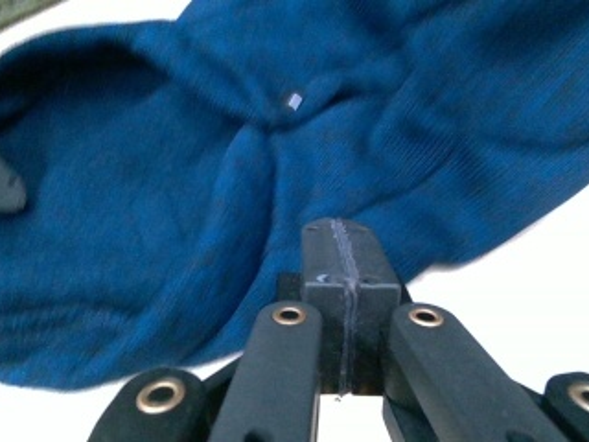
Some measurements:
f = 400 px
From where this photo was taken, how far away is the garment at pixel [181, 229]? A rough figure will do. Spell it out. Answer: One hundred sixty-nine millimetres.
Of the spot at pixel [131, 76] and the spot at pixel [159, 201], which has the smaller depth? Answer: The spot at pixel [159, 201].
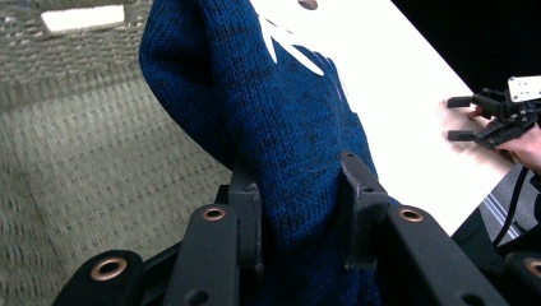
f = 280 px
From where this photo was taken, how far away is the blue knit at pixel [300, 128]? A rough figure will do. Spell it out. Answer: Eighty-six millimetres.
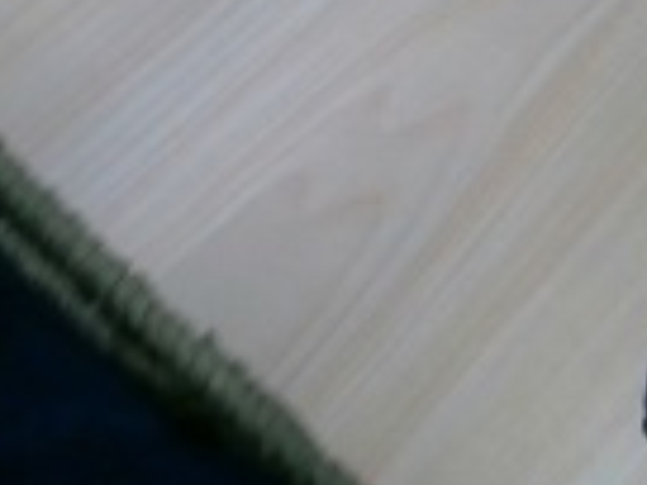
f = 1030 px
From where this photo was taken, how far away is the spot at pixel [539, 126]? A rough figure will do. Spell it out. Answer: Three hundred eighteen millimetres.
